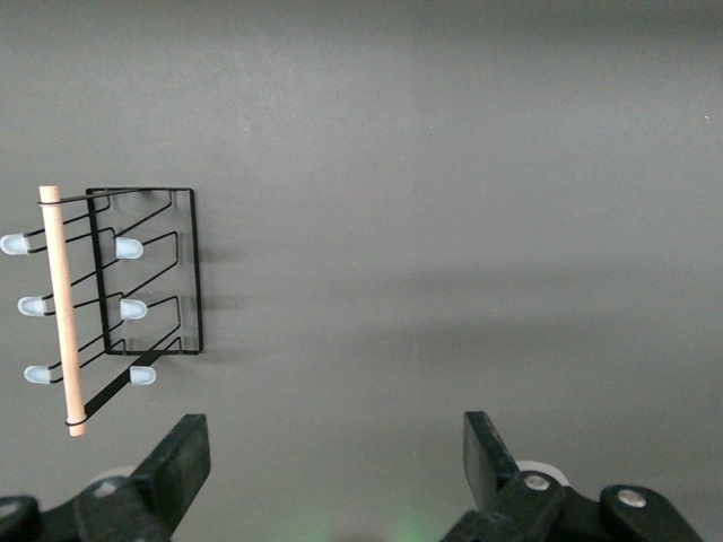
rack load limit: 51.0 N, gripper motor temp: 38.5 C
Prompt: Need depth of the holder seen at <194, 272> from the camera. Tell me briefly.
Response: The holder seen at <194, 272> lies at roughly 58.0 cm from the camera.

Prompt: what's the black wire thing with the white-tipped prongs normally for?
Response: Holding mugs or cups

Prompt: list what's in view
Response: A black wire rack with a wooden bar and pale-tipped prongs, a plain grey surface, and two black gripper fingers at the bottom edge.

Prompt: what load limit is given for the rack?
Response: The rack's load limit is given as 51.0 N.

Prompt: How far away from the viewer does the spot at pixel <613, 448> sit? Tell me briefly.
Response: The z-distance from the camera to the spot at pixel <613, 448> is 65.1 cm.

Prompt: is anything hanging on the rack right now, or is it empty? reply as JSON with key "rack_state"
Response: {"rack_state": "empty"}

